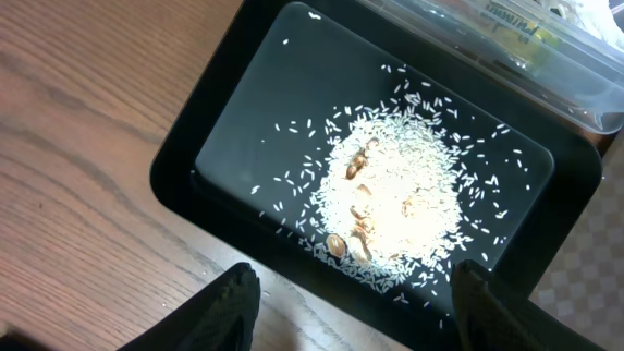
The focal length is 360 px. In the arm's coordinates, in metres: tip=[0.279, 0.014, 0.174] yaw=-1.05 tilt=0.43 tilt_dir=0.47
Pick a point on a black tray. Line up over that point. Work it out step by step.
Black tray: pixel (223, 154)
Where the gripper would land: (344, 193)
Gap right in the picture ≈ -0.095 m
Gap up in the picture ≈ 0.029 m
Picture right, in the arm's axes = (cos(yaw), sin(yaw)) = (cos(-1.05), sin(-1.05)) = (0.498, -0.867)
Picture up, in the arm's axes = (-sin(yaw), cos(yaw)) = (0.867, 0.498)
Move = gap right × picture right + gap up × picture up = -0.095 × (0.498, -0.867) + 0.029 × (0.867, 0.498) = (-0.022, 0.097) m
New position = tip + move = (0.279, 0.014) + (-0.022, 0.097) = (0.257, 0.111) m
Length of the move = √((-0.022)² + 0.097²) = 0.099 m
Lined up before moving (within 0.02 m)? 0.099 ≥ 0.02, so no
